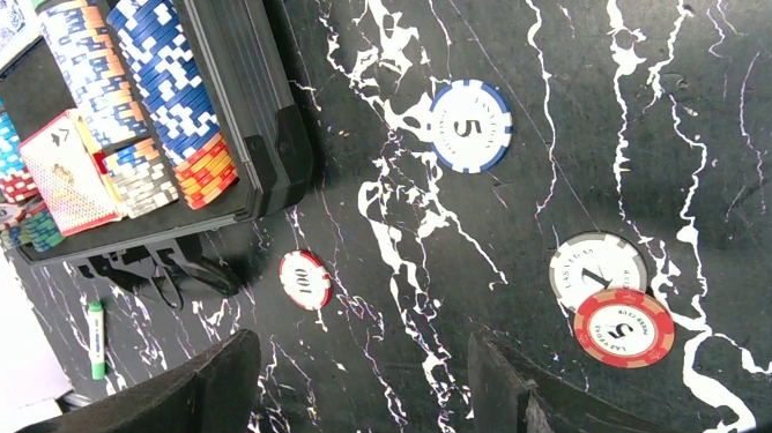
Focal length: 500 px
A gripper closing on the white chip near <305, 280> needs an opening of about 0.040 m.
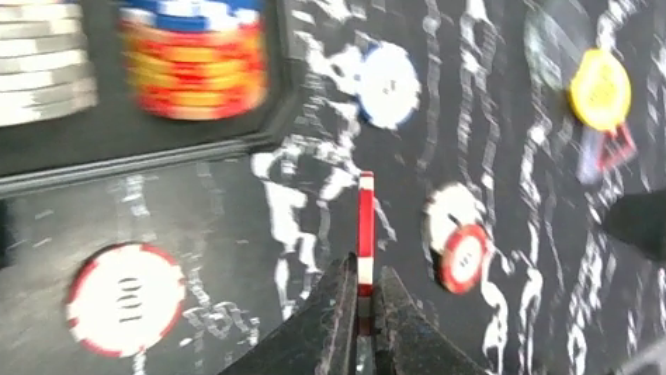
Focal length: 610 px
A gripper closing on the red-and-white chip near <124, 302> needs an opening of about 0.039 m.
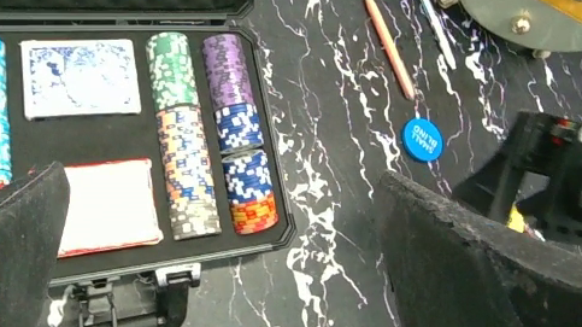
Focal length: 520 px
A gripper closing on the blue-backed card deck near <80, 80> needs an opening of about 0.089 m.
